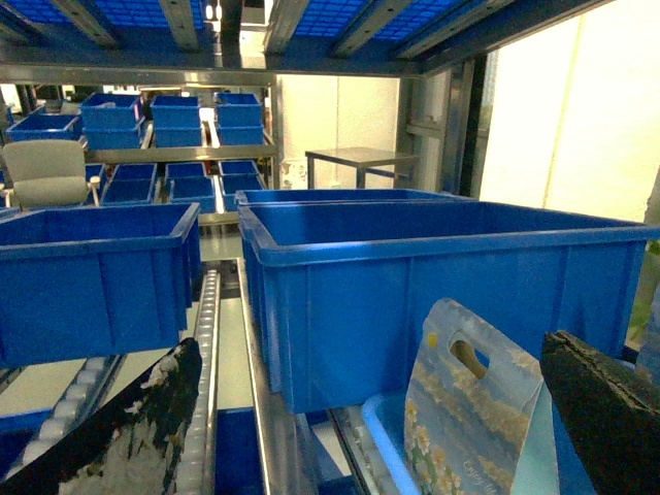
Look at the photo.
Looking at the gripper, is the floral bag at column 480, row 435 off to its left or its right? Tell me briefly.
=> Right!
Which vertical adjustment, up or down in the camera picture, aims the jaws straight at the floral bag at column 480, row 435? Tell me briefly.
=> Down, as the camera sees it.
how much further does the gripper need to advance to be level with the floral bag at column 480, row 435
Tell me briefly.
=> About 8.9 centimeters along the axis.
